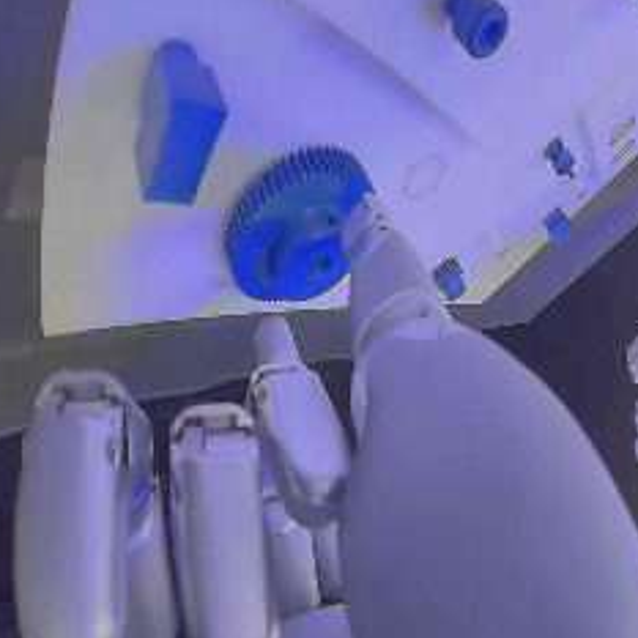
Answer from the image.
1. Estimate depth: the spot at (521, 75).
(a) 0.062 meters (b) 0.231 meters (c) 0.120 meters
(c)
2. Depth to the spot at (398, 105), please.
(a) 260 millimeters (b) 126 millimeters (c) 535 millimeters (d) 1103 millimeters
(b)
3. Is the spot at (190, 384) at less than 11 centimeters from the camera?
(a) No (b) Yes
(a)
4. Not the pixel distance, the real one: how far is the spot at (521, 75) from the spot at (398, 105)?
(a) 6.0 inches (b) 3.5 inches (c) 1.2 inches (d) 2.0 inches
(d)
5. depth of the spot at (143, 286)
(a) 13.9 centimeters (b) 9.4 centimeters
(a)
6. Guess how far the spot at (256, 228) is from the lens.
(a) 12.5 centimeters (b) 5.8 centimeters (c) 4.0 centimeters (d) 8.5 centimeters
(a)
